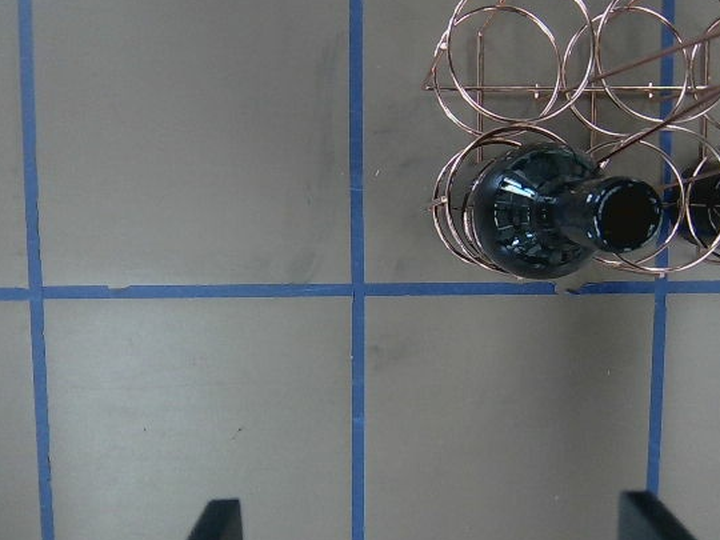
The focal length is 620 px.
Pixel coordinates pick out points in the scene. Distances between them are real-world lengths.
A straight line from pixel (71, 132) to pixel (338, 68) would be 20.4 centimetres long.
The camera depth at pixel (338, 68) is 46.4 centimetres.
The camera depth at pixel (260, 32) is 46.2 centimetres.
The vector from pixel (263, 487) to pixel (260, 32) has a length of 34.9 centimetres.
